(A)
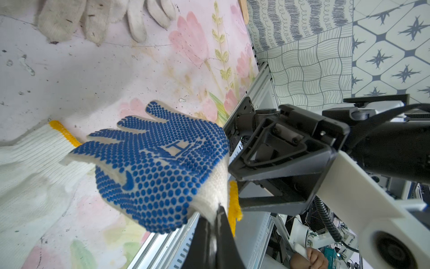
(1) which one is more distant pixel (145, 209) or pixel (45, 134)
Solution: pixel (45, 134)
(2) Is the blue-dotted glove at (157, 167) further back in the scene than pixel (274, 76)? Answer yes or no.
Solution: no
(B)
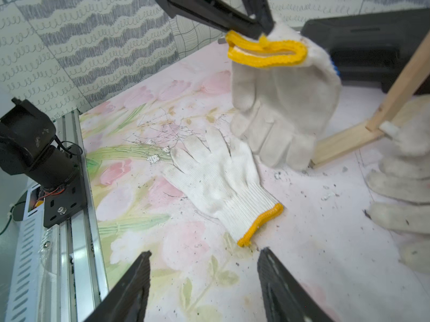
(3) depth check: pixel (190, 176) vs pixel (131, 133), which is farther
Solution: pixel (131, 133)
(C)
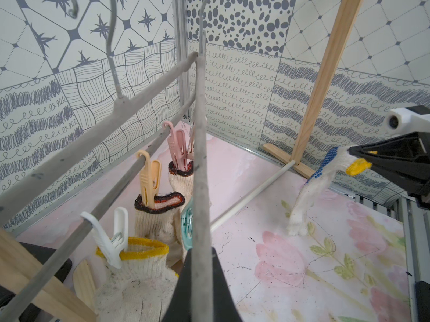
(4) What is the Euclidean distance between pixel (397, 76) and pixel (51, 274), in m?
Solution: approximately 0.608m
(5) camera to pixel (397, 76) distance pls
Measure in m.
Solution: approximately 0.393m
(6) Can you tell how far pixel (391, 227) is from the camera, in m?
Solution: approximately 0.456m
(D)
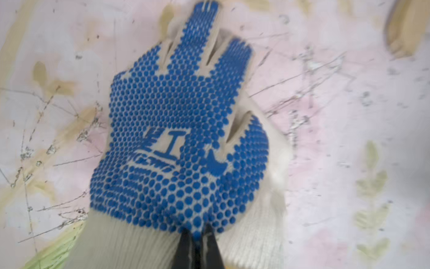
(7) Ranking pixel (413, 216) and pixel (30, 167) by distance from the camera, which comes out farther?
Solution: pixel (413, 216)
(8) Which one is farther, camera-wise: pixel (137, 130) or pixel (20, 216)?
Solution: pixel (20, 216)
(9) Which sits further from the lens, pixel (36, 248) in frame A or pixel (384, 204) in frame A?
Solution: pixel (36, 248) in frame A
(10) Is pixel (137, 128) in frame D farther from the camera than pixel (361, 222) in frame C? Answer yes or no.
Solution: no
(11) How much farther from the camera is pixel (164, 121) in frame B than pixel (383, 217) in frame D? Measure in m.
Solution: 0.181m
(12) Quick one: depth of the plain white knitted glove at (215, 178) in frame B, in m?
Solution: approximately 0.283m
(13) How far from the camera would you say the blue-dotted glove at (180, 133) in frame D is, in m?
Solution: approximately 0.107m
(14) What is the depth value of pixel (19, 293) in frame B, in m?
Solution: approximately 0.229m
